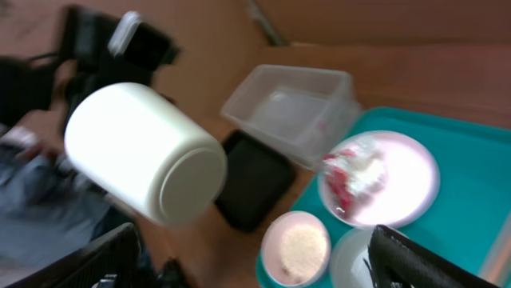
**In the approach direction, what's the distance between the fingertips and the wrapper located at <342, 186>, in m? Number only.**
0.30

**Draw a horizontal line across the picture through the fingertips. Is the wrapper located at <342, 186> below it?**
no

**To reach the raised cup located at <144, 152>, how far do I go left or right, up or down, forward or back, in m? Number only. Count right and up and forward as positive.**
[-0.06, 0.00, 0.06]

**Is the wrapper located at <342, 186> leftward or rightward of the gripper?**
right

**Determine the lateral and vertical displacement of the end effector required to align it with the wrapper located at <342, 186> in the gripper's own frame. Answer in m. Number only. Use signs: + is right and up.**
[0.15, -0.18]

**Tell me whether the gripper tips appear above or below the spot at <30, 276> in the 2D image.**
above

